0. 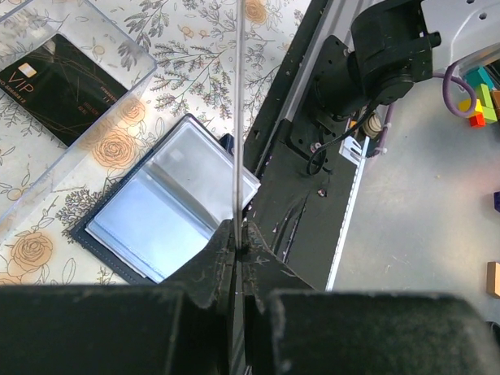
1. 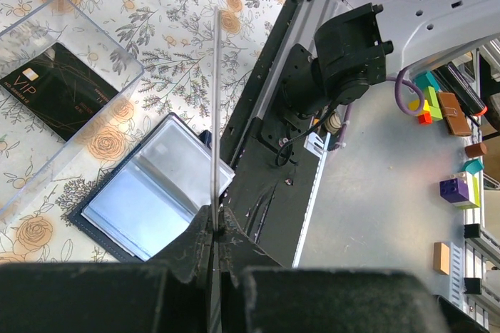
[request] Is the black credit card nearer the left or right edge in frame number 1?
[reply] left
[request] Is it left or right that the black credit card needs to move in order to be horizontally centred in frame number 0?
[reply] right
